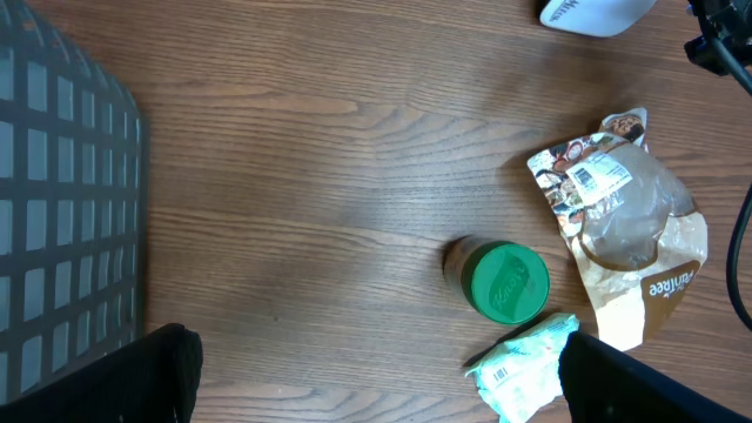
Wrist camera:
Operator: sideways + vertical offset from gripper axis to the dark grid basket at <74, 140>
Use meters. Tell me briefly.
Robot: 0.178 m left and 0.013 m up.
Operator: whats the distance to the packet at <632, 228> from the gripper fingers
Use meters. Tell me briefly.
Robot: 0.357 m.
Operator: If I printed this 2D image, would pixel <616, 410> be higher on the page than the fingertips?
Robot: No.
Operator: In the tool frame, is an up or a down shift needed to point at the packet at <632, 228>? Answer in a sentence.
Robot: It's down.
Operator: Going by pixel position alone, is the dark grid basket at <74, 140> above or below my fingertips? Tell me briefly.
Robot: The dark grid basket at <74, 140> appears above the fingertips in the photo.
